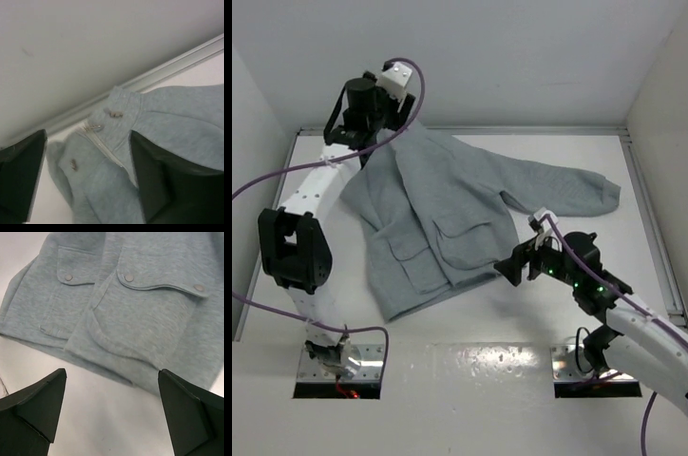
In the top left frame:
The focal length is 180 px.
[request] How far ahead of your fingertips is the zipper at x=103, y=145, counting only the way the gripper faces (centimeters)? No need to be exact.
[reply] The zipper at x=103, y=145: 13cm.
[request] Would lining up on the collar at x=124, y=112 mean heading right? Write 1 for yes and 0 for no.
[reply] 1
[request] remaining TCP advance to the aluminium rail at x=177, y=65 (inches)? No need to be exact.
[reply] Around 12in forward.
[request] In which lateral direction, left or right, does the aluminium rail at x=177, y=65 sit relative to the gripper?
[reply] Right, judging by the image.
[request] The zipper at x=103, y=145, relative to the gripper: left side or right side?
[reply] My answer: right.
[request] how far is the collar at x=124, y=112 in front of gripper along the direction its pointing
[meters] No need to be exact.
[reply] 0.21m in the pointing direction.
